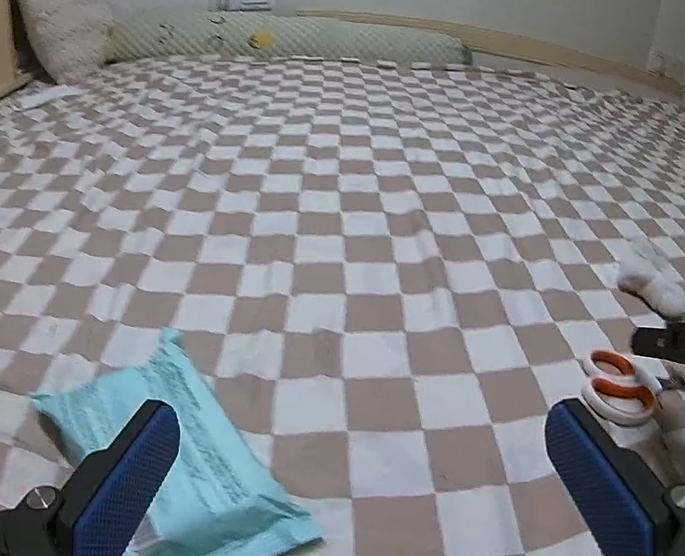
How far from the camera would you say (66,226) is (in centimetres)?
37.5

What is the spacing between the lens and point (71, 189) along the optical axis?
0.427 meters

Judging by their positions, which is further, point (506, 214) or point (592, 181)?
point (592, 181)

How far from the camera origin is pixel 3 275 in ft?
1.020

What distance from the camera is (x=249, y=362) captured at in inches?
10.53

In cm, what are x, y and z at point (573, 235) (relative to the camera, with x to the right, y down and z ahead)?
(24.0, -4.4, 41.1)

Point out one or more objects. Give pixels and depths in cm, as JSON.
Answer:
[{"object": "long bolster", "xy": [292, 39], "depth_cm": 91.4}, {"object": "fluffy pillow", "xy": [60, 14], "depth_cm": 66.1}]

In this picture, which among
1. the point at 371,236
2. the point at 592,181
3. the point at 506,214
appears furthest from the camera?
the point at 592,181

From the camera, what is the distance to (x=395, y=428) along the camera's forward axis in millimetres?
233

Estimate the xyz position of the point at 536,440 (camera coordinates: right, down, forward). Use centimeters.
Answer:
(11.2, 9.5, 22.4)

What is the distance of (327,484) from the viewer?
0.204 meters

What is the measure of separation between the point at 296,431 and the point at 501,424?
118 millimetres

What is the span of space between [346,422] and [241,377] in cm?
7.0

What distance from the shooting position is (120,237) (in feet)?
1.204

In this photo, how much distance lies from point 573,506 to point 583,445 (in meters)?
0.151

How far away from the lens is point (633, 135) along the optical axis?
28.23 inches

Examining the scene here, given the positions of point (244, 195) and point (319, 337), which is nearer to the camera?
point (319, 337)

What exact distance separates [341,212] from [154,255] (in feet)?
0.575
